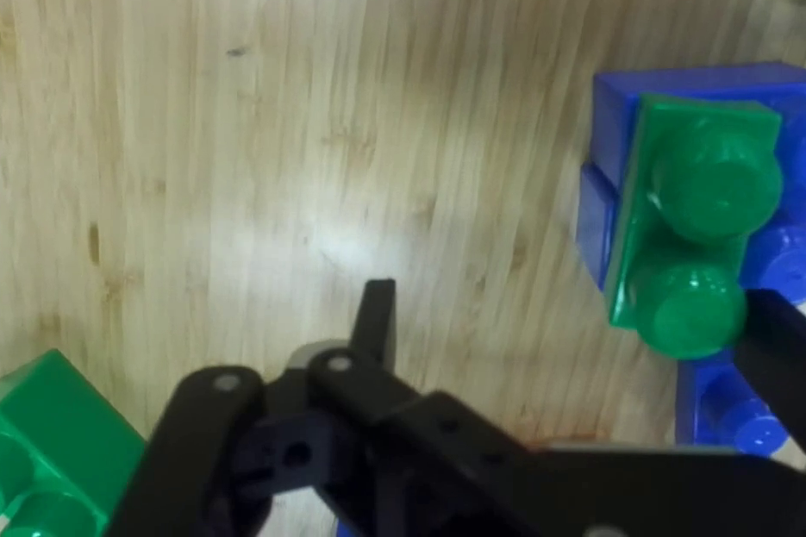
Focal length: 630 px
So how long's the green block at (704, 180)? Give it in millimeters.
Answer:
62
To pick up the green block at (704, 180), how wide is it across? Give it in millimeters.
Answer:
31
